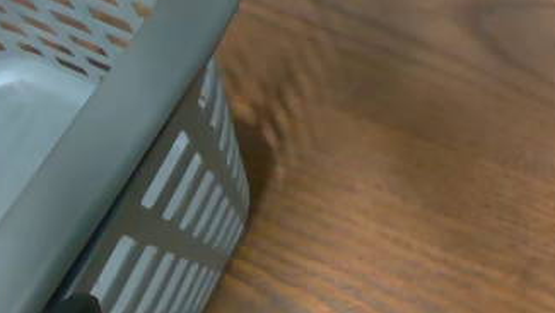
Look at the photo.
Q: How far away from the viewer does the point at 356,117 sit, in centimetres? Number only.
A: 41.0
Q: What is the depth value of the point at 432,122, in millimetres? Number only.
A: 400
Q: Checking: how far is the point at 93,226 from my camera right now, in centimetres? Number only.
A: 13.6
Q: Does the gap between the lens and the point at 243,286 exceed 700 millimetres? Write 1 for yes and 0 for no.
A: 0
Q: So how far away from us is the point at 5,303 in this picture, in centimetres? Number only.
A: 13.0
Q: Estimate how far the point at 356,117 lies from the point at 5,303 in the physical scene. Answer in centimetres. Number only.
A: 30.9
